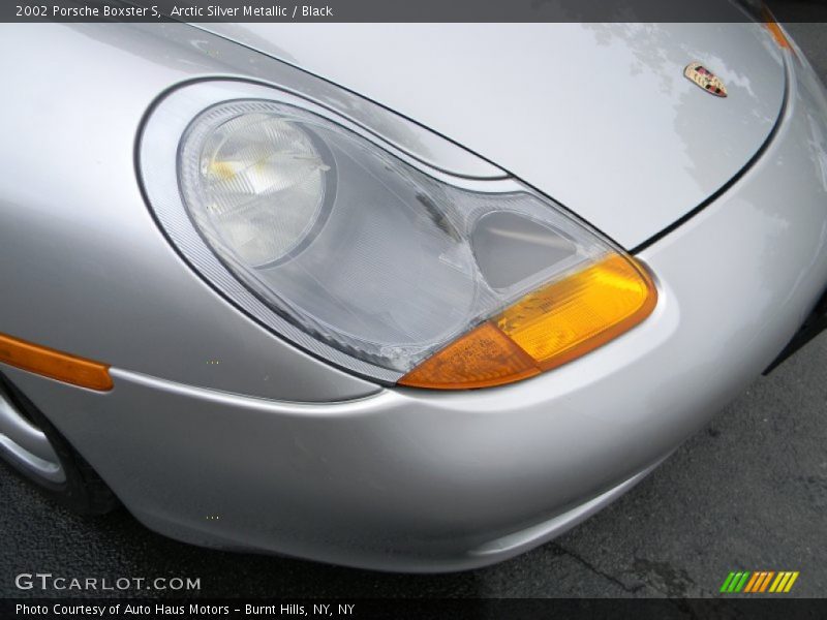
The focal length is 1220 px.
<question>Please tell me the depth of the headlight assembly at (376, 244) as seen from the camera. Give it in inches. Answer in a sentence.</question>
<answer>The depth of the headlight assembly at (376, 244) is 52.1 inches.</answer>
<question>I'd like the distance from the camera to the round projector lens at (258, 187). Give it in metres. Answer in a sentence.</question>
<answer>From the lens, the round projector lens at (258, 187) is about 1.309 metres away.</answer>
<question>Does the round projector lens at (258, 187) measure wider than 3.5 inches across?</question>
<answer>yes</answer>
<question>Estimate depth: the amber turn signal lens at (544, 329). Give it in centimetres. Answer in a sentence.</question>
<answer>Seen from the camera, the amber turn signal lens at (544, 329) lies at a depth of 131.9 centimetres.</answer>
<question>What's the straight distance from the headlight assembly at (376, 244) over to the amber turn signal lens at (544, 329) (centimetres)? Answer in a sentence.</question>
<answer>Between the headlight assembly at (376, 244) and the amber turn signal lens at (544, 329), the distance is 20.3 centimetres.</answer>
